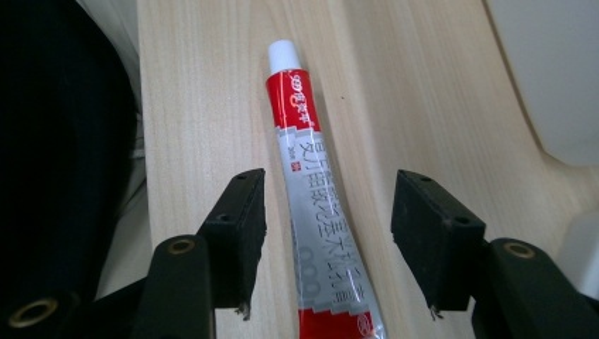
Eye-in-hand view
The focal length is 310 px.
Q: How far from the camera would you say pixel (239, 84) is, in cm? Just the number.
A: 15.7
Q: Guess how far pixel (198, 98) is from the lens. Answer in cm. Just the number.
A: 15.7
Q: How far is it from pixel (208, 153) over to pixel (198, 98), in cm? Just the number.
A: 3.0
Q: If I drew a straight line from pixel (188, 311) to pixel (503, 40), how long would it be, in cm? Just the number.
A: 16.2
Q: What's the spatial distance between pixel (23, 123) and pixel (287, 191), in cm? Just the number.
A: 18.6
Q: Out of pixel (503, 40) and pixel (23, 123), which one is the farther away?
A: pixel (23, 123)
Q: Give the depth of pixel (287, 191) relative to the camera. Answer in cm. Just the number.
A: 12.8
